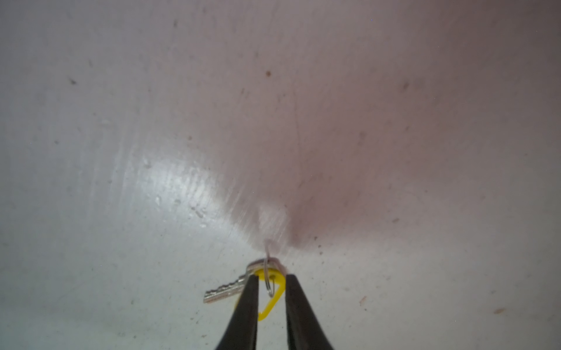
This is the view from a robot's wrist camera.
Question: Work out how far the loose tag @ (273, 301) is from the camera's viewpoint.
Answer: 0.126 m

Question: Can you measure the loose tag @ (273, 301) to the surface at (386, 26)?
Answer: 0.143 m

Question: what is distance of the surface at (386, 26) to the camera
Answer: 0.069 m

Question: The surface at (281, 221) is how far from the camera?
Answer: 0.102 m

Question: If I'm looking through this camera, how far away is the surface at (465, 94)?
Answer: 0.080 m

Question: Guess how far the surface at (483, 293) is from the lens.
Answer: 0.136 m

Question: Could you estimate how far the surface at (275, 161) is from the camera?
Answer: 0.088 m

